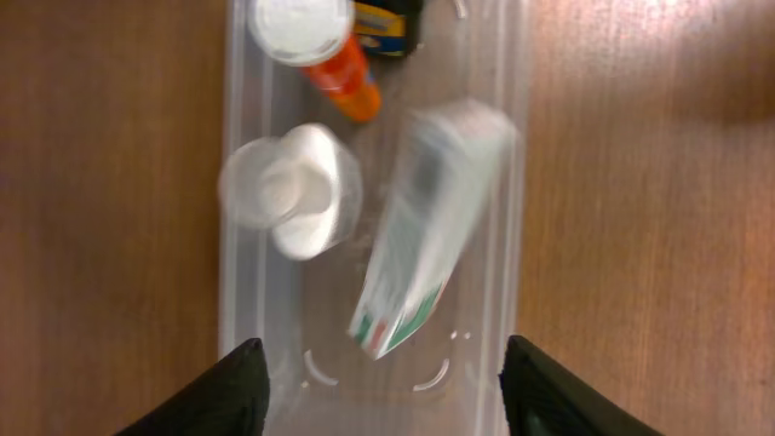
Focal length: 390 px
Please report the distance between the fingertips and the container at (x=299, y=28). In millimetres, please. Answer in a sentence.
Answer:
The straight-line distance between the gripper tips and the container at (x=299, y=28) is 111 mm.
